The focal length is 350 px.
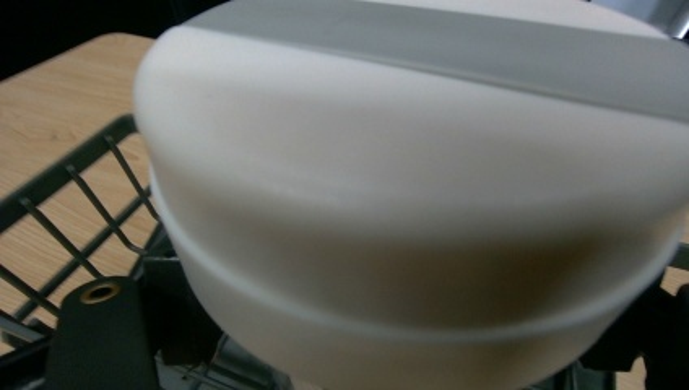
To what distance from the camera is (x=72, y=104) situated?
0.354m

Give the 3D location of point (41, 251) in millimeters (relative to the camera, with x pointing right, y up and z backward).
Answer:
(-199, -36, -231)

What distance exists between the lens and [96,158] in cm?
15.0

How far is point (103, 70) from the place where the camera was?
40.2 cm

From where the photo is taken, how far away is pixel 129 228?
24.4 centimetres

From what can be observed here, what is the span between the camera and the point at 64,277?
150 millimetres

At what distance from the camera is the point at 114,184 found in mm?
274

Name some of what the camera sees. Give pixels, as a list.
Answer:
- white bowl [407,195]

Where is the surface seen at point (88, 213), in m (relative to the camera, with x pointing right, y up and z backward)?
(-0.184, -0.013, -0.253)

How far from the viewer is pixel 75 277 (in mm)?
218

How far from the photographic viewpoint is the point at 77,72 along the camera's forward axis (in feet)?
1.313

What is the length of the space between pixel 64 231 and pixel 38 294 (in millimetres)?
132

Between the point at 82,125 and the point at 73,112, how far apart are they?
1.17 inches
